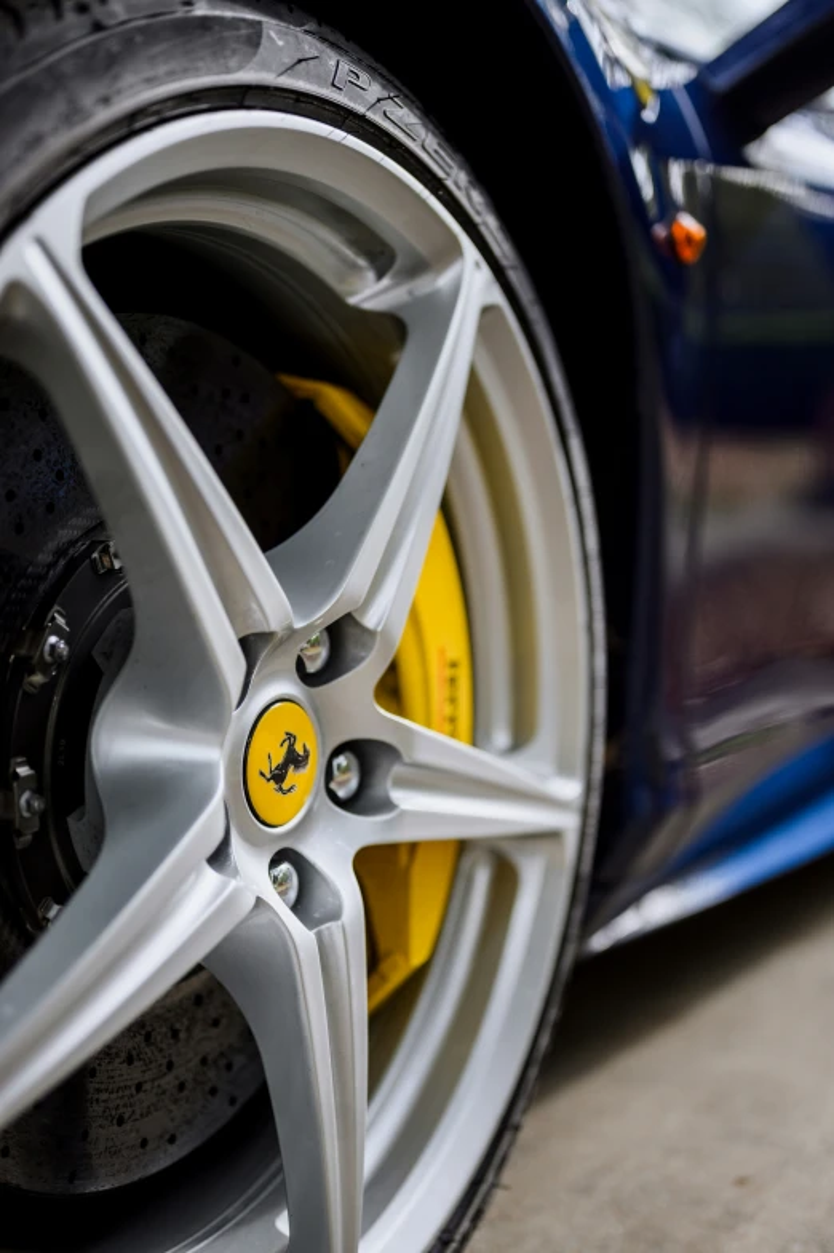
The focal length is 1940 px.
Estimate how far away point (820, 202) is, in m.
1.13
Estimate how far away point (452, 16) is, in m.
0.90
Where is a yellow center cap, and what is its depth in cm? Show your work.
Position in the image: (280, 763)
Edges: (272, 825), (288, 700)
Apparent span = √((288 - 272)² + (825 - 700)²) = 126 px
Physical span ≈ 5.2 cm
Distance from the camera = focal length · physical span / apparent span = 1940 · 5.2 / 126 = 80.1 cm
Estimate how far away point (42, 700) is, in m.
0.78
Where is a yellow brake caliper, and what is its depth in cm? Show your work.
Position in the image: (425, 702)
Edges: (358, 400), (420, 966)
Apparent span = √((420 - 358)² + (966 - 400)²) = 569 px
Physical span ≈ 28.0 cm
Distance from the camera = focal length · physical span / apparent span = 1940 · 28.0 / 569 = 95.5 cm
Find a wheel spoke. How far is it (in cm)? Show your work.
Position in the image: (392, 472)
Edges: (331, 619), (475, 258)
Apparent span = √((475 - 331)² + (619 - 258)²) = 389 px
Physical span ≈ 17.0 cm
Distance from the camera = focal length · physical span / apparent span = 1940 · 17.0 / 389 = 84.8 cm
